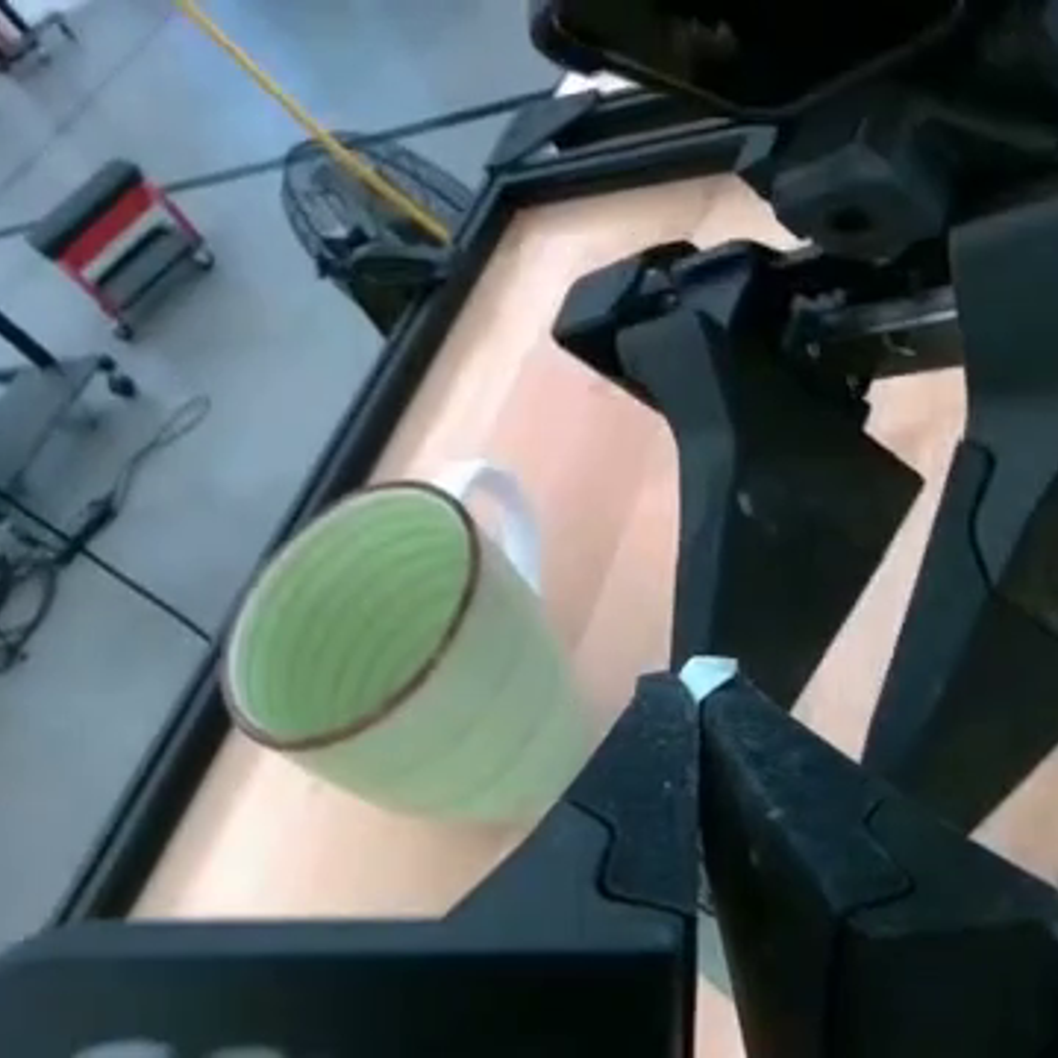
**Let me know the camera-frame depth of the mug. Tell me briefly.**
Depth: 25.1 centimetres.

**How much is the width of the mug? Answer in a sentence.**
It's about 9.2 centimetres across.

